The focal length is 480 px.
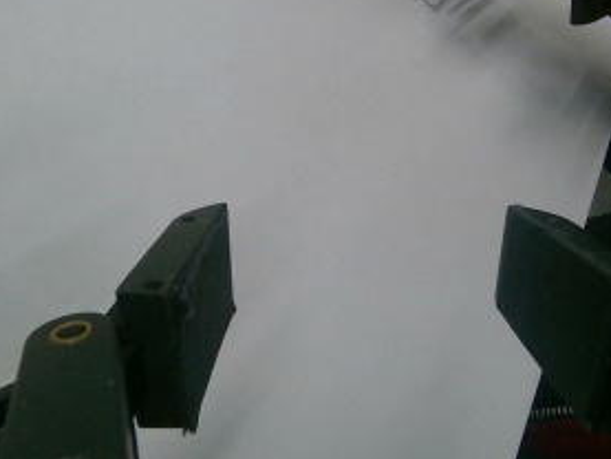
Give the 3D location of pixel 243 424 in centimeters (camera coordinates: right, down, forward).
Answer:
(-2.0, 6.3, 15.5)

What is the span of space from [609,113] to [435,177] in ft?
0.718

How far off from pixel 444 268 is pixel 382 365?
0.205 ft

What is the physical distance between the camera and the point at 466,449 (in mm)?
178

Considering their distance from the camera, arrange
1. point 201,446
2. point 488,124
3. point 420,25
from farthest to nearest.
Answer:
point 420,25, point 488,124, point 201,446

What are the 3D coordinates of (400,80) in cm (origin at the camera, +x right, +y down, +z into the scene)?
(5.8, -9.0, 28.9)

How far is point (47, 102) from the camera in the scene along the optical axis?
7.52 inches

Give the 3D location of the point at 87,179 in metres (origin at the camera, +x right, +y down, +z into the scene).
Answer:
(-0.081, -0.018, 0.180)

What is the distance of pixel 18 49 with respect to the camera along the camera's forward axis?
0.199 m

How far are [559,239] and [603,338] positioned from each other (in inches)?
0.77

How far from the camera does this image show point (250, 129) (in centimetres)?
22.4

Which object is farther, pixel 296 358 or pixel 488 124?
pixel 488 124

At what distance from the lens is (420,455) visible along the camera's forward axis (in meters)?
0.171

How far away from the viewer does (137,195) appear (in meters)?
0.185

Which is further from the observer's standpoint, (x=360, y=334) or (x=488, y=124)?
(x=488, y=124)

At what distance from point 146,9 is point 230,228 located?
0.128 metres

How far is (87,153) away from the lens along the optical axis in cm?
18.6

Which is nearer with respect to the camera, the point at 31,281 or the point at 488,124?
the point at 31,281

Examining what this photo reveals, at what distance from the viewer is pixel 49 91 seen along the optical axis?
0.638ft

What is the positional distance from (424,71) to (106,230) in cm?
22.2

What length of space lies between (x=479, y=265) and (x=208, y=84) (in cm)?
15.7

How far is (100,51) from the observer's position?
0.215 meters

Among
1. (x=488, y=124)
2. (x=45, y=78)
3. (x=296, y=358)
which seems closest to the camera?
(x=296, y=358)
